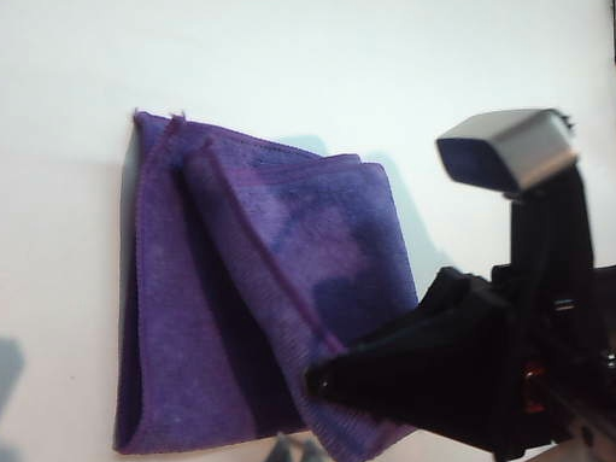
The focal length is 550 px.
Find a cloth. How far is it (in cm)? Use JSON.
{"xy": [269, 250], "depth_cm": 25.2}
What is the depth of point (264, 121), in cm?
29.7
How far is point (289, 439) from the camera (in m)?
0.286
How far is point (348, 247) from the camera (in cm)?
30.1
